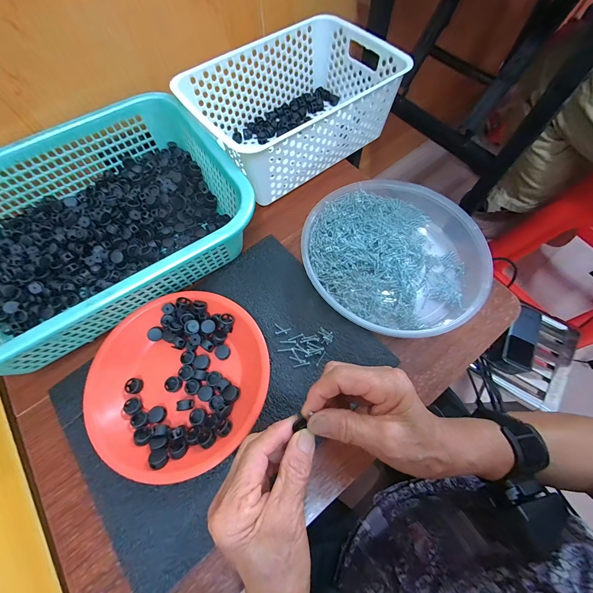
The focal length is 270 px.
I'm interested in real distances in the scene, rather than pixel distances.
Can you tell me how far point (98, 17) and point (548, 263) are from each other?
1290 millimetres

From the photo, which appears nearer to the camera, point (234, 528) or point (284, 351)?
point (234, 528)

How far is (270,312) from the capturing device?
0.348 metres

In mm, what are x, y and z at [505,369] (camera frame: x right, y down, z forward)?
(396, 139, 505)

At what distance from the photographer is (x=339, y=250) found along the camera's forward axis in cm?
36.1

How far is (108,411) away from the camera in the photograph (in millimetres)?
288

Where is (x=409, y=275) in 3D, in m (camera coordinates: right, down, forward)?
(0.151, -0.028, 0.357)

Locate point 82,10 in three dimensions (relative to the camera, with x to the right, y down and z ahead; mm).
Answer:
(-259, -347, 324)

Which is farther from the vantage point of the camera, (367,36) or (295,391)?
(367,36)

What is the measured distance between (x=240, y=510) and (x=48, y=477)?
0.878ft

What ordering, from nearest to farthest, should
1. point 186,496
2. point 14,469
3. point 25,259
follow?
point 186,496 < point 14,469 < point 25,259

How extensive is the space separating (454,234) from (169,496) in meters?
0.471

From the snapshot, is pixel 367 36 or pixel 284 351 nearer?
pixel 284 351

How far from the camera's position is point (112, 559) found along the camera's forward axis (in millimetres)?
257

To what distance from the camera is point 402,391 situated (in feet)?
0.632

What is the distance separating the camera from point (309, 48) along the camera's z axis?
465 millimetres

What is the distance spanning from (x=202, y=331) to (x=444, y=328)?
28.1 centimetres

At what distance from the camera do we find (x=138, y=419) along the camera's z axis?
0.293 metres

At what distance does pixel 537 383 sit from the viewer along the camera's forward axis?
52.1 centimetres

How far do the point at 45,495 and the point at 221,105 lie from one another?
1.871ft

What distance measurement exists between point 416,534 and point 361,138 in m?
0.539

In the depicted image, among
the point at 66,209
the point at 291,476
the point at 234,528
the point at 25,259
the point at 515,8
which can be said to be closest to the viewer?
the point at 234,528

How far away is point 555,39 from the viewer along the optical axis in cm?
44.0
